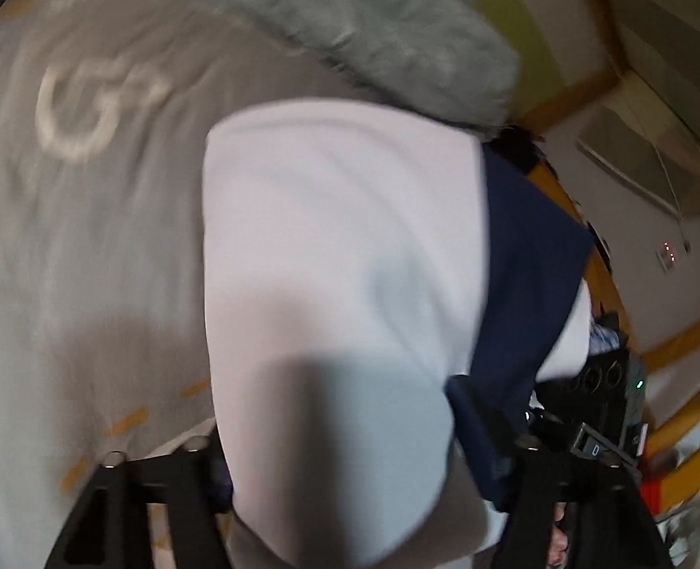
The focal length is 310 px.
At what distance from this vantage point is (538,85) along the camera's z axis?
845mm

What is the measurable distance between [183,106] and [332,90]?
0.282 meters

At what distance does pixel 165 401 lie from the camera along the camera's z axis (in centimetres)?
11.6

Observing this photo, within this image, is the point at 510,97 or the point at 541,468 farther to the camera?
the point at 510,97

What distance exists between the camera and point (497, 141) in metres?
0.816

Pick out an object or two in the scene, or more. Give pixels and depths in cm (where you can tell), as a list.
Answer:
- folded white-and-navy garment [340,277]
- rumpled duvet [390,41]: 42.1 cm

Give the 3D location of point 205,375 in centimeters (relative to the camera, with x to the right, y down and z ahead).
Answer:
(-7.1, 4.3, 13.5)

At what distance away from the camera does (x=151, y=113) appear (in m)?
0.175

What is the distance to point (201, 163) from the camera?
188 millimetres

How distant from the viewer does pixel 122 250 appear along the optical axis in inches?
4.95

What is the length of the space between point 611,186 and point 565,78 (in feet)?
1.564

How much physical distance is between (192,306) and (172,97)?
0.652 feet

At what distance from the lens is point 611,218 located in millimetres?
772

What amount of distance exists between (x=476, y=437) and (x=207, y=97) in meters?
0.318

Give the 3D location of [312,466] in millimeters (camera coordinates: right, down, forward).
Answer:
(-11, 52, 77)

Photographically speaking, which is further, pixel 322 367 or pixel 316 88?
pixel 316 88

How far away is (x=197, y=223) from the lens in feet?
0.548

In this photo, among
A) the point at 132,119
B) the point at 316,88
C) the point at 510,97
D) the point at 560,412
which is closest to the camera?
the point at 132,119
